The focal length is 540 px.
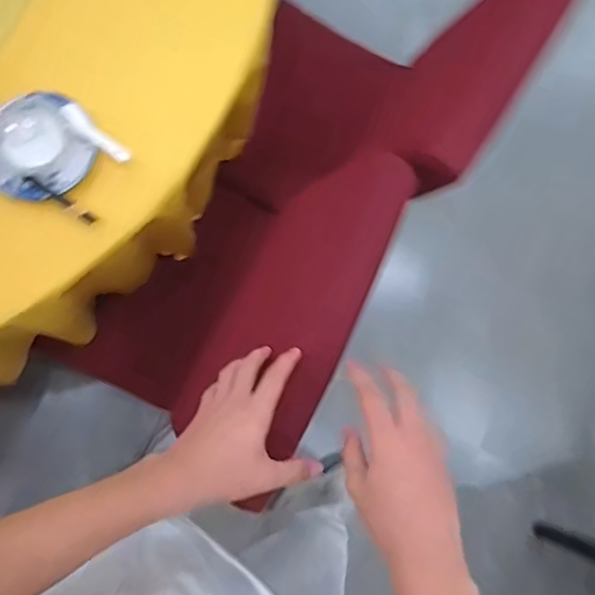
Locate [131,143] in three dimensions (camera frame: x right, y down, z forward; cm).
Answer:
(-27.6, -25.5, 83.5)

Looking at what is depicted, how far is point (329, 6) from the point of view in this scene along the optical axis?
2.14 metres

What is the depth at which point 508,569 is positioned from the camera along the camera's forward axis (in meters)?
1.71

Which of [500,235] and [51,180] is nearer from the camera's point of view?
[51,180]

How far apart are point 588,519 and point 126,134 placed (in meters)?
1.66

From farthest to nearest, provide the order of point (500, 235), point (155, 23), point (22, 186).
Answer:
point (500, 235) → point (155, 23) → point (22, 186)

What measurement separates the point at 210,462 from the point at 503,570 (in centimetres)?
152.4

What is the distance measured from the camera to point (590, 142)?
2.25 m

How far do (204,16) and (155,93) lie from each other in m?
0.15

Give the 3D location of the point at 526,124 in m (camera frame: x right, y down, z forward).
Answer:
(0.947, -0.747, 2.349)

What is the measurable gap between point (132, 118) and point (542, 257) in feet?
5.66

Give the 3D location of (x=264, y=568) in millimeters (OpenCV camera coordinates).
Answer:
(-56, 386, 839)

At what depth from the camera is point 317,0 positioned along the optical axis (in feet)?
6.95

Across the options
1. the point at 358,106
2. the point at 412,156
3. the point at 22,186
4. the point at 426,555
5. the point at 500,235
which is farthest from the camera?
the point at 500,235

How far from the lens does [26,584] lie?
1.324 ft

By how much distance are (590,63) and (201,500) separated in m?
2.51

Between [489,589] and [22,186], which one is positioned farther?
[489,589]

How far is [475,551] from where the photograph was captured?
1.73 m

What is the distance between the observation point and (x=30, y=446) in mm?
1517

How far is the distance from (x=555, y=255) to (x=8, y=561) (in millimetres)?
2054

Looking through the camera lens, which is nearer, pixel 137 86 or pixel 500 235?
pixel 137 86

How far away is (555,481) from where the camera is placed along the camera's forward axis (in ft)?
5.67

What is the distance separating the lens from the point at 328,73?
3.391 ft
